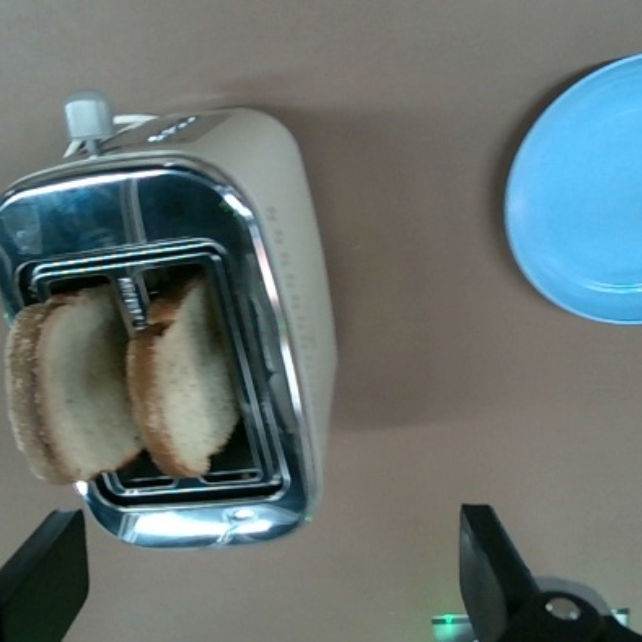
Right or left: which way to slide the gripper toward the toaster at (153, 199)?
Pretty sure it's left.
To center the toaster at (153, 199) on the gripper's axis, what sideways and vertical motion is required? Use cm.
The gripper should go 6.9 centimeters to the left and 8.9 centimeters up.
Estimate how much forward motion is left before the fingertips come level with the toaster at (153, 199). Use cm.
About 15.0 centimeters along the axis.
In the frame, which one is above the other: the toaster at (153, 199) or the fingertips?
The toaster at (153, 199) appears above the fingertips in the frame.
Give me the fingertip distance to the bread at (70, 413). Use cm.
Distance is 19.3 centimeters.
